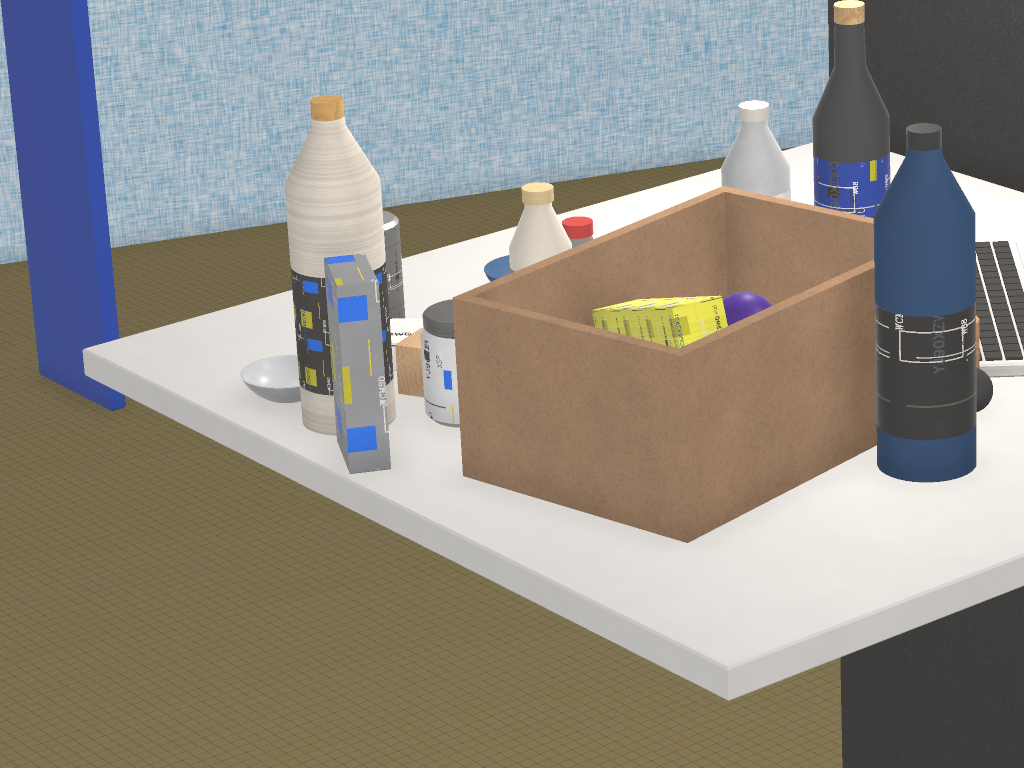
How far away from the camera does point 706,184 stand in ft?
12.940

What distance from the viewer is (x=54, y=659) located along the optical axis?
5.038m

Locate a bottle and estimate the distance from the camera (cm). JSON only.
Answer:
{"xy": [925, 318], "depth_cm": 306.0}

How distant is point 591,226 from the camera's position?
3431 millimetres

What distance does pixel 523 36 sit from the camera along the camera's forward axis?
688.2cm

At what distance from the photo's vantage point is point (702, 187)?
154.91 inches

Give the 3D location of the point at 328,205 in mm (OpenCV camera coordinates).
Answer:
(-166, -161, 3209)

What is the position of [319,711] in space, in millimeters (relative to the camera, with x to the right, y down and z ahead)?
(-262, 447, 4839)

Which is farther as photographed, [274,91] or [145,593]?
[274,91]

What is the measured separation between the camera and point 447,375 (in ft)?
10.733

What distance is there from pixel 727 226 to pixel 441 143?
140.00 inches

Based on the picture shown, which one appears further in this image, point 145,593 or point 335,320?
point 145,593

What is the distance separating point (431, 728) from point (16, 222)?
221.9cm

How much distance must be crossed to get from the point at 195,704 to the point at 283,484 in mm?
785

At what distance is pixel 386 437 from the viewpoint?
3.194 m

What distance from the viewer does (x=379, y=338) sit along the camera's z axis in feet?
10.368

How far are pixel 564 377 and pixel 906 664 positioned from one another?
4.261 feet
